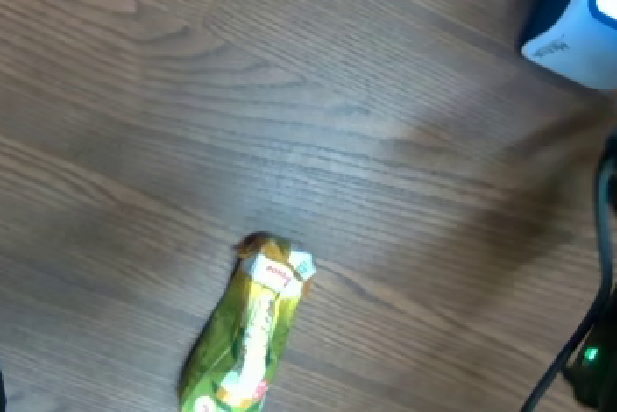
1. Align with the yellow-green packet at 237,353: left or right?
left
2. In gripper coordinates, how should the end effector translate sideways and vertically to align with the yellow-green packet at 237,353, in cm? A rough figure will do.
left by 4 cm / down by 20 cm
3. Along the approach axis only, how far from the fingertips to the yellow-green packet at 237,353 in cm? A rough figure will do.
approx. 22 cm
